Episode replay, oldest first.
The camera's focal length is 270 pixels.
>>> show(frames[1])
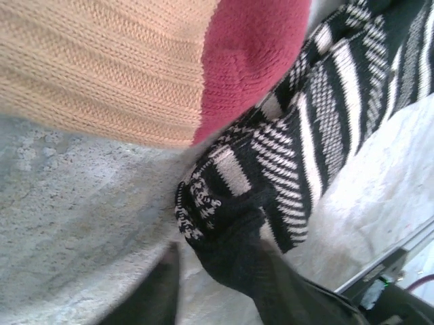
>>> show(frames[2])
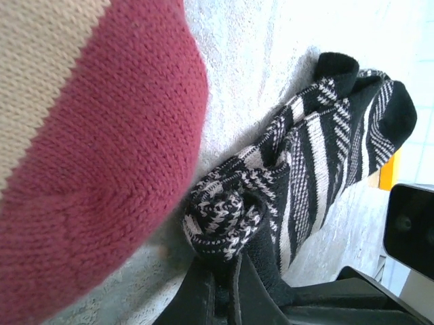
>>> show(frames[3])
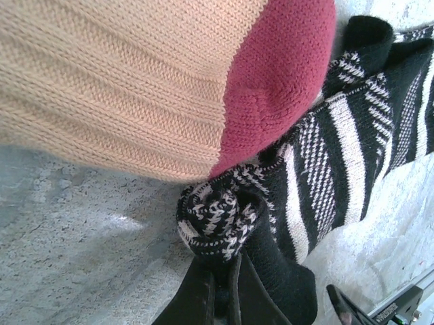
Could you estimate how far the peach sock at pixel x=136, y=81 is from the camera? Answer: 6 cm
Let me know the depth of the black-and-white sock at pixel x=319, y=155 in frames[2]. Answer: 12 cm
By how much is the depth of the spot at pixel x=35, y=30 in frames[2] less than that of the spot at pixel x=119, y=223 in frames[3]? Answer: 4 cm
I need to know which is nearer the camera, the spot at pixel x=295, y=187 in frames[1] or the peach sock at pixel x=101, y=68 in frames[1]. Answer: the peach sock at pixel x=101, y=68 in frames[1]
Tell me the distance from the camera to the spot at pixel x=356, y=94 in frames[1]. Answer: 14 cm
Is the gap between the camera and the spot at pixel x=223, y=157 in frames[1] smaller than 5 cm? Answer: nope
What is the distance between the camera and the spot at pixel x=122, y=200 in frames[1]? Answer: 9 cm
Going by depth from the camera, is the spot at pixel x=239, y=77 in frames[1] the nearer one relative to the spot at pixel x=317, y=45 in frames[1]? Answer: yep
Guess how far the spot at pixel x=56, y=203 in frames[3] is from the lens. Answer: 7 cm
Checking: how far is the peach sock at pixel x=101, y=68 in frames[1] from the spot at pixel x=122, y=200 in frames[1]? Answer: 5 cm
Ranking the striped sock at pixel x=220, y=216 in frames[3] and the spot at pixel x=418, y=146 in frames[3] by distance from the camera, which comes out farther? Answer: the spot at pixel x=418, y=146 in frames[3]
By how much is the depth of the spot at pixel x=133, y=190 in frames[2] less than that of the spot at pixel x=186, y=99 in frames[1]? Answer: 3 cm
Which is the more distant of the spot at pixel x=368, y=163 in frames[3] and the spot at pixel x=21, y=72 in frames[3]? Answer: the spot at pixel x=368, y=163 in frames[3]
